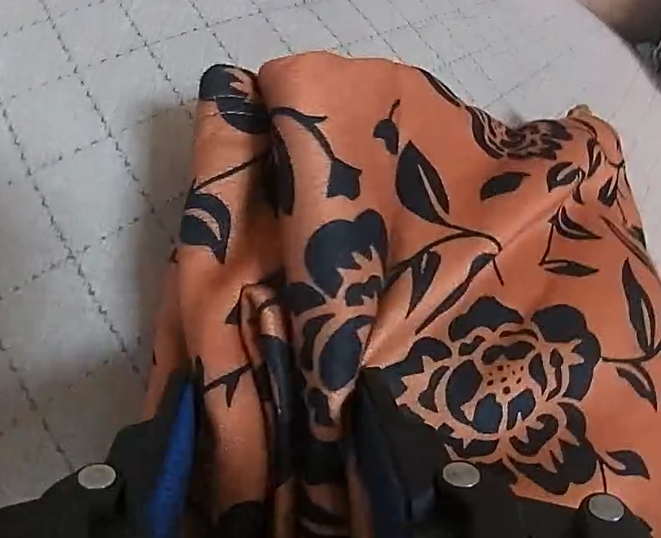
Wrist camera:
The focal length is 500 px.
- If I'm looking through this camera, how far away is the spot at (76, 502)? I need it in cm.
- 6.5 centimetres
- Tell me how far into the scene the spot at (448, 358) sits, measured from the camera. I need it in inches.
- 5.1 inches
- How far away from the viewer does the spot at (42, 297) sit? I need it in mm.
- 114 millimetres
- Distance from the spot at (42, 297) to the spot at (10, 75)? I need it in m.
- 0.077 metres
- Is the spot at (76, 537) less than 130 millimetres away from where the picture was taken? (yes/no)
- Yes
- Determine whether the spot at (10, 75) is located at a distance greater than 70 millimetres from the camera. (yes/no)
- Yes
